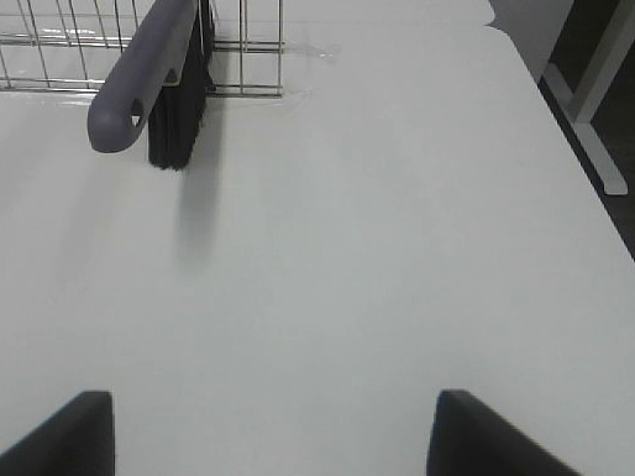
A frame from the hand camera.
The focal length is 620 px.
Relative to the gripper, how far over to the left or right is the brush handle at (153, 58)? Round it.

7 cm left

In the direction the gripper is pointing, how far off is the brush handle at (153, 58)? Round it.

30 cm

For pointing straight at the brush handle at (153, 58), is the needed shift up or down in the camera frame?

Up

